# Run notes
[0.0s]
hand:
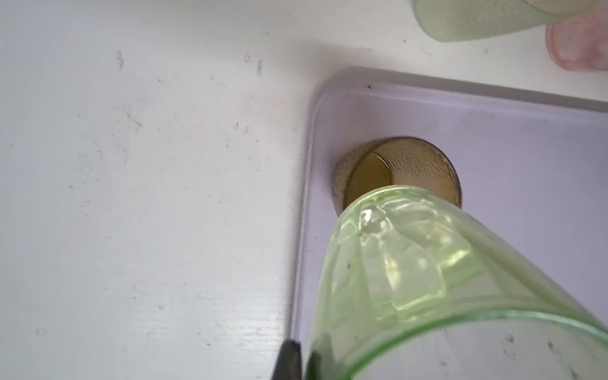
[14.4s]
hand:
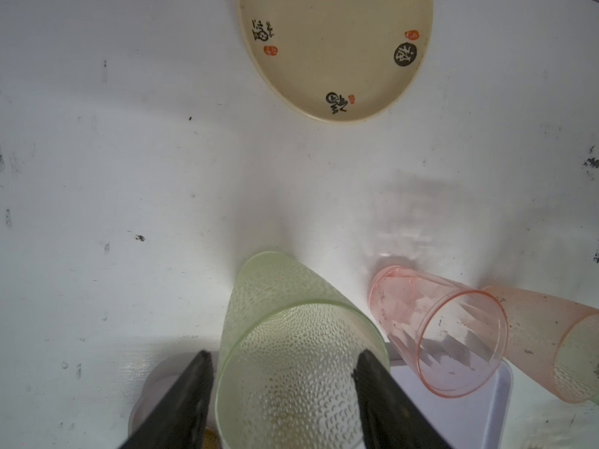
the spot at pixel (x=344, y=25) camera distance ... 0.198 m
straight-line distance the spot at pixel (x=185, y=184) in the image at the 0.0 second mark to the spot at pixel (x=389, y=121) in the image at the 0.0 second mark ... 0.162 m
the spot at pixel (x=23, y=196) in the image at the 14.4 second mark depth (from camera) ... 0.159 m
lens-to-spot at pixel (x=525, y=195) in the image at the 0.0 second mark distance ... 0.325 m
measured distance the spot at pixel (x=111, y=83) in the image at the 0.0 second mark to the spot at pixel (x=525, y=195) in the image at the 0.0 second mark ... 0.341 m
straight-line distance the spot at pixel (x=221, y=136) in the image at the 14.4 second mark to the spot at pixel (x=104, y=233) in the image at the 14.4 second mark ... 0.109 m
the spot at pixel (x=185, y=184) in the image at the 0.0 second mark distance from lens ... 0.280 m
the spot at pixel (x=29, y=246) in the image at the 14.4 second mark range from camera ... 0.165 m
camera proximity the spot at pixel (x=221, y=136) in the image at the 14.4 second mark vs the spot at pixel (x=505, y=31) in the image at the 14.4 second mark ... the spot at pixel (x=221, y=136) in the image at the 14.4 second mark
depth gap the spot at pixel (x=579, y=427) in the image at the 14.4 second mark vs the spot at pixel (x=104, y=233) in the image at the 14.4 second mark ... 0.190 m
